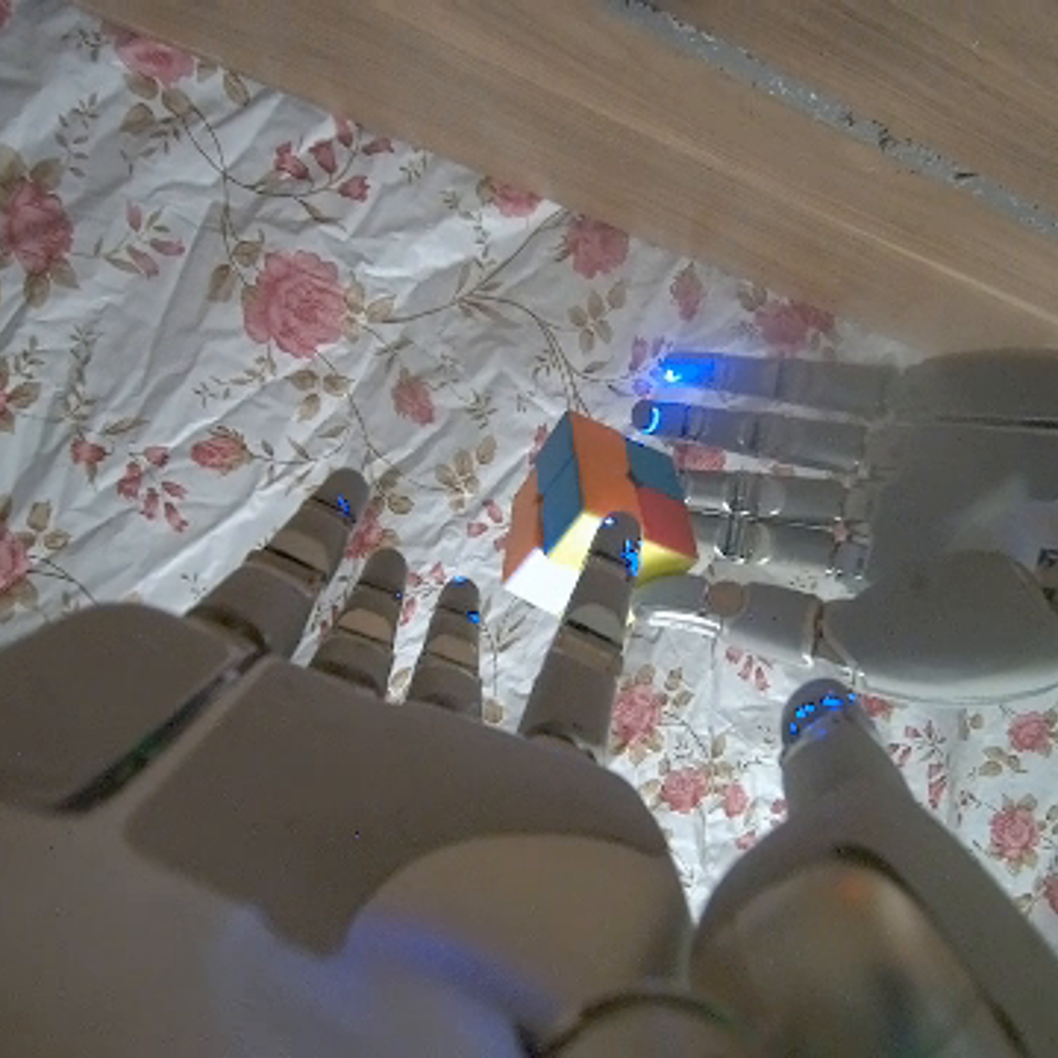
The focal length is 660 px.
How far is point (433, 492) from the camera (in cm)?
59.2
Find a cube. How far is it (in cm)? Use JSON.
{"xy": [598, 474], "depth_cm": 22.7}
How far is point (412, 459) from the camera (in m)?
0.586
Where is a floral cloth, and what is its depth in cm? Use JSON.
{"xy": [10, 289], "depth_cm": 49.7}
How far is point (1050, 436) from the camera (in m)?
0.207
